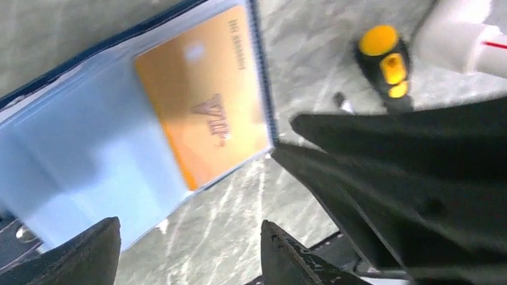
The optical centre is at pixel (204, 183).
**In the camera frame (x right, y up, z backward), what are the coordinates of the tan credit card if the origin is placed at the point where the gripper's fingertips meet? Use cm.**
[0.2, 6.8, -1.7]

